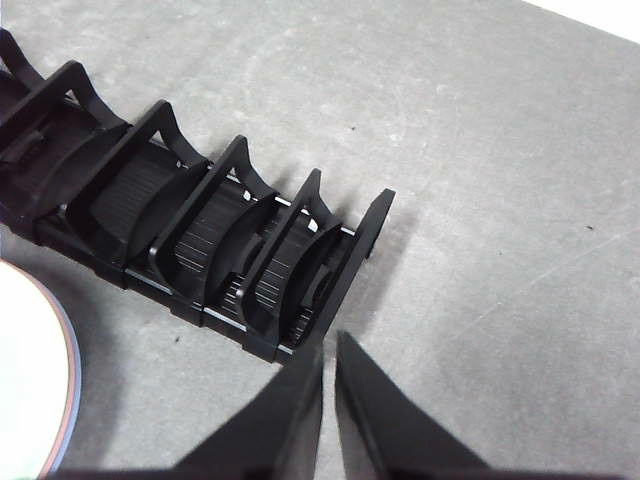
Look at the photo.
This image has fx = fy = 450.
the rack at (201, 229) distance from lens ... 33.6 cm
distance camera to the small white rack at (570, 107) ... not in this picture
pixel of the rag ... no rag in this image
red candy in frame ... 0
